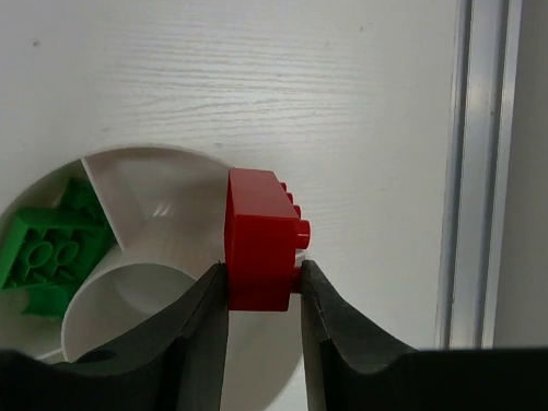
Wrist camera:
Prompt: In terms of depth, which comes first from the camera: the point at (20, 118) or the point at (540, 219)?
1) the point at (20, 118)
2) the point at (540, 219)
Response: 1) the point at (20, 118)

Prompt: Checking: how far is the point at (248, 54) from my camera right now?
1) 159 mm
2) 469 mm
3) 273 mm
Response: 3) 273 mm

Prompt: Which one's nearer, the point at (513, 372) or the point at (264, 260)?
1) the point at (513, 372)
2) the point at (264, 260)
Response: 1) the point at (513, 372)

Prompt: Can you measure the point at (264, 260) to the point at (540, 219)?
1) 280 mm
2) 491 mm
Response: 1) 280 mm

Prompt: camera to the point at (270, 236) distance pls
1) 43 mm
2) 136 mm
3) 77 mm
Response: 2) 136 mm

